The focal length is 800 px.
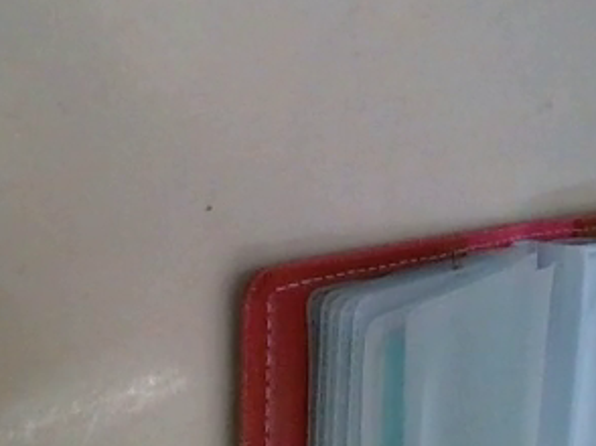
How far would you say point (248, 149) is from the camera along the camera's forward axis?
12.6 centimetres

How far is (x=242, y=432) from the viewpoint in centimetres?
13.0

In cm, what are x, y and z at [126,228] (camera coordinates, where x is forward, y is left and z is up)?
(11.2, 2.4, -0.1)

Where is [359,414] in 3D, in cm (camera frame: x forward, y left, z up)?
(12.9, -1.0, -3.1)

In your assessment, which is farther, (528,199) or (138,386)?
(528,199)

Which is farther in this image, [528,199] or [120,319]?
[528,199]

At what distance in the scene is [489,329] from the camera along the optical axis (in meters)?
0.153

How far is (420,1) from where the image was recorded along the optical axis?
0.494 ft

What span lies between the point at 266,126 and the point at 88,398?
0.050 metres

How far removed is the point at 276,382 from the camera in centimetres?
12.9

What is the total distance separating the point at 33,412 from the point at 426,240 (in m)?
0.084

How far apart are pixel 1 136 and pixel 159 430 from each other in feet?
0.169

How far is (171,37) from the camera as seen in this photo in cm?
11.3

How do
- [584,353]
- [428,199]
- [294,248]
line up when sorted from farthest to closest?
[584,353]
[428,199]
[294,248]

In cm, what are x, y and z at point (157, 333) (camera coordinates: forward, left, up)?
(11.8, 2.1, -1.7)

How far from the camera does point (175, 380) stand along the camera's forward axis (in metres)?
0.122

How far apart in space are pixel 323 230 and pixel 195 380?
3.5 centimetres

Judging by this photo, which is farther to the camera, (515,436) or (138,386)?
(515,436)

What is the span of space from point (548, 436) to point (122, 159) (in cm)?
12.1

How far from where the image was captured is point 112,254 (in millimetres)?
111

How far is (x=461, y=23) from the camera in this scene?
160 mm

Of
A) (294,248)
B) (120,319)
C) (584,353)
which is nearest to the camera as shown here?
(120,319)
